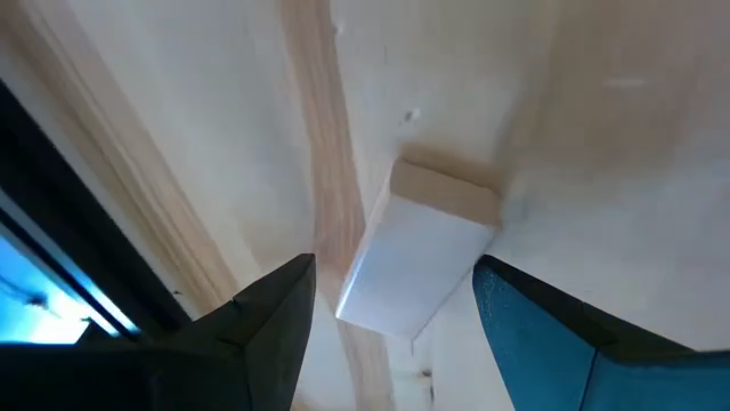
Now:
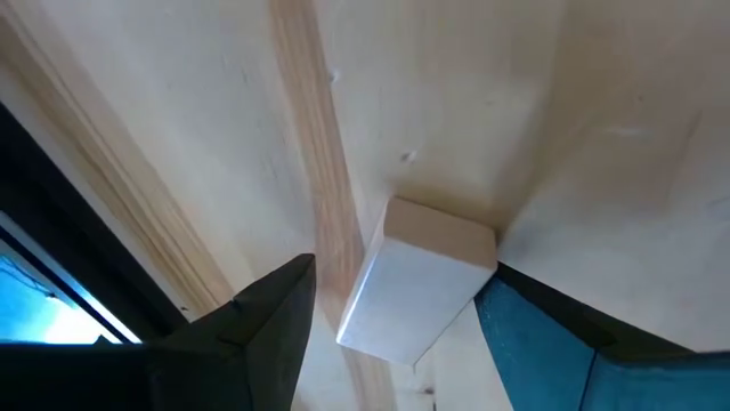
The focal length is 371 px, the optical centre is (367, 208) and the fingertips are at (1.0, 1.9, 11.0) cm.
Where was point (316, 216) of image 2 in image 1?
[316, 187]
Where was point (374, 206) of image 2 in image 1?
[377, 171]
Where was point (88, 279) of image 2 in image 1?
[86, 263]
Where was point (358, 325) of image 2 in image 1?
[357, 300]
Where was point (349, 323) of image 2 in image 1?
[348, 298]
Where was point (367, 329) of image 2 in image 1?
[366, 304]
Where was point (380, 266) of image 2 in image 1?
[382, 233]
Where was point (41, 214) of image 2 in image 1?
[40, 195]
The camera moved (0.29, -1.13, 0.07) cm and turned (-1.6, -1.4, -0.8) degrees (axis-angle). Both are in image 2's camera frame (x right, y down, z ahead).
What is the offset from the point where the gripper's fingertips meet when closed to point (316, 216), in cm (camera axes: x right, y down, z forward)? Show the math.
Same point in image 1: (316, 187)
Lens distortion: small
With the camera's turn undone = (316, 187) rotated by (1.6, 1.4, 0.8) degrees = (325, 176)
Shift in y = 176 - 216 = -40 px
Pixels from centre = 176 - 208 = -32 px
Depth = (focal length * move down - pixels from centre * move ahead) / shift = (371 * (-1.13) - (-32) * 0.07) / (-40) = (-419.23 - (-2.24)) / (-40) = -416.99 / (-40) = 10.4 cm
Right of the camera = (x - centre x) * depth / focal length = (316 - 367) * 10.4 / 371 = -1.4 cm
Down from the camera = (y - centre y) * depth / focal length = (216 - 208) * 10.4 / 371 = 0.2 cm
Offset = (right, down, depth) - fingertips = (-1.4, 0.2, 10.4) - (1.0, 1.9, 11.0) = (-2.4, -1.7, -0.6) cm
Between the fingers? maybe
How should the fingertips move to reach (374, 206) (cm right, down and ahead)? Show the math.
Same point in image 1: (377, 171)
Lens distortion: small
With the camera's turn undone = (377, 171) rotated by (1.6, 1.4, 0.8) degrees = (387, 161)
Shift in y = 161 - 206 = -45 px
Pixels from centre = 161 - 208 = -47 px
Depth = (focal length * move down - pixels from centre * move ahead) / shift = (371 * (-1.13) - (-47) * 0.07) / (-45) = (-419.23 - (-3.29)) / (-45) = -415.94 / (-45) = 9.2 cm
Right of the camera = (x - centre x) * depth / focal length = (374 - 367) * 9.2 / 371 = 0.2 cm
Down from the camera = (y - centre y) * depth / focal length = (206 - 208) * 9.2 / 371 = 0.0 cm
Offset = (right, down, depth) - fingertips = (0.2, 0.0, 9.2) - (1.0, 1.9, 11.0) = (-0.8, -1.9, -1.8) cm
Between the fingers? no
